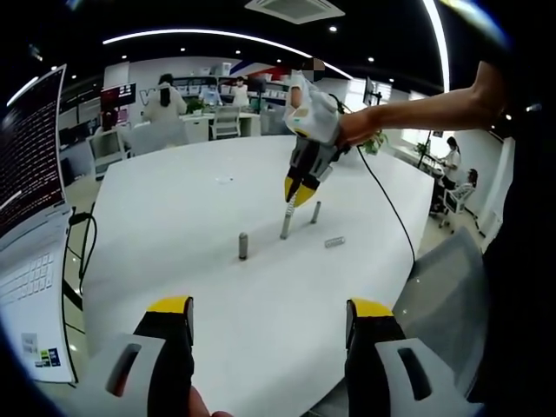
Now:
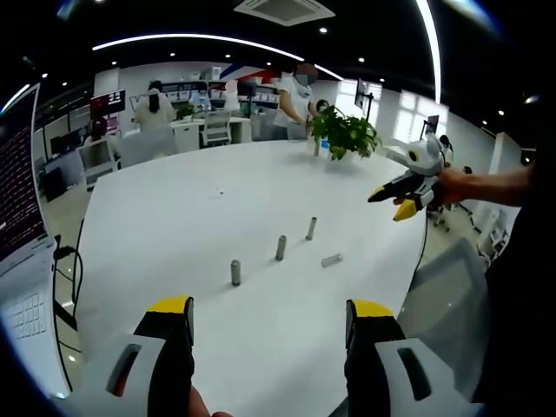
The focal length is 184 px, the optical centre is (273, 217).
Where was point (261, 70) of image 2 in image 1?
[271, 67]
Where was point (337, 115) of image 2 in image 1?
[345, 112]
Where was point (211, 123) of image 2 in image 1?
[221, 118]
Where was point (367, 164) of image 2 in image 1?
[372, 161]
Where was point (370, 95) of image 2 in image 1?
[378, 95]
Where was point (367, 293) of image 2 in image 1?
[368, 278]
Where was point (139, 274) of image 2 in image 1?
[148, 248]
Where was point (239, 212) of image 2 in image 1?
[247, 196]
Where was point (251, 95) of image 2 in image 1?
[261, 91]
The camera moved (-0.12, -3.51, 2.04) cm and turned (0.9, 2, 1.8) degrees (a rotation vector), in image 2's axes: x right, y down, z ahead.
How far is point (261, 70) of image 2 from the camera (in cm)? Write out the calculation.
Match in image 1: (271, 67)
Lens distortion: too large to triangulate
Depth ≈ 484.9 cm
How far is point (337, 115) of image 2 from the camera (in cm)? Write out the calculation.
Match in image 1: (345, 112)
Lens distortion: too large to triangulate
Depth ≈ 79.2 cm
